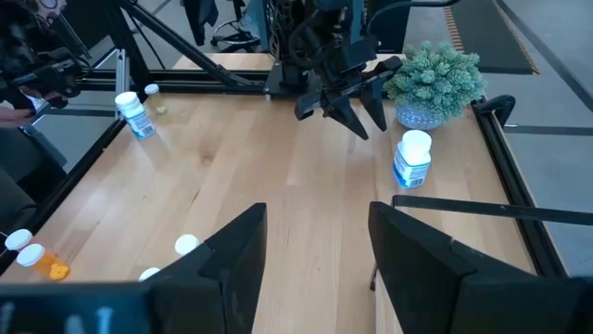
Would it be false to say the white bottle near [412, 152] is to the left of the white cap near [31, 253] from the camera's view? Answer: yes
Which side of the white bottle near [412, 152], right or left, should a spoon go if it must sit between the white bottle near [412, 152] and the white cap near [31, 253] in the picture? Answer: left
If someone viewed this photo upside down, would the white cap near [31, 253] look lower than the white bottle near [412, 152] to them? Answer: no
